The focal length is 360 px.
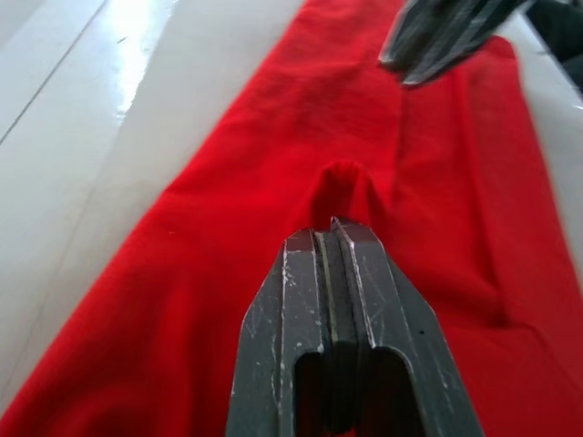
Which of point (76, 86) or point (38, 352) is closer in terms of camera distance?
point (38, 352)

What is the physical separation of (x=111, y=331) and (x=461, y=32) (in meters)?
0.140

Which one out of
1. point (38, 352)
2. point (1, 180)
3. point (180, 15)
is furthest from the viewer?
point (180, 15)

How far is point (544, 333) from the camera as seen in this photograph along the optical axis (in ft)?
0.412

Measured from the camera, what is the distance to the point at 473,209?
6.44 inches

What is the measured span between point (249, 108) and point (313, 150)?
0.037 meters

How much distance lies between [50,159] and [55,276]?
0.170 ft

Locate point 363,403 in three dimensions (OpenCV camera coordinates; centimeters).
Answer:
(1.2, 3.2, 6.1)

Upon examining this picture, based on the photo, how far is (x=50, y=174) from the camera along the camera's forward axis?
0.132 metres

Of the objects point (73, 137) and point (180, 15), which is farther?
point (180, 15)

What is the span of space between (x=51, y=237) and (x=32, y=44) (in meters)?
0.116

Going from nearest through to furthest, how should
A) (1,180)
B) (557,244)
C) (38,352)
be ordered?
1. (38,352)
2. (1,180)
3. (557,244)

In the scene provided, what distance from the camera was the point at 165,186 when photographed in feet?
0.457

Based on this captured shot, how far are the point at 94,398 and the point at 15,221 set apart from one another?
0.072m

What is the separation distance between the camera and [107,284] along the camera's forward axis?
0.099 meters

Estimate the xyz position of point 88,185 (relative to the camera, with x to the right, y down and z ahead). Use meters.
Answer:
(-0.076, -0.012, 0.133)

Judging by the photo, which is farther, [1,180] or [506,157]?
[506,157]

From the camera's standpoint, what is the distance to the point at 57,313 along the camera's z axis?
102 millimetres

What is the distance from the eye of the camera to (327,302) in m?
0.063

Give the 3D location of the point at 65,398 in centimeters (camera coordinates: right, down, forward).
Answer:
(-5.2, 4.2, 8.1)

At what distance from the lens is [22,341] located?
0.313 ft

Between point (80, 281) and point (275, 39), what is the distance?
0.620ft

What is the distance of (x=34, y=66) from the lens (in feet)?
0.537
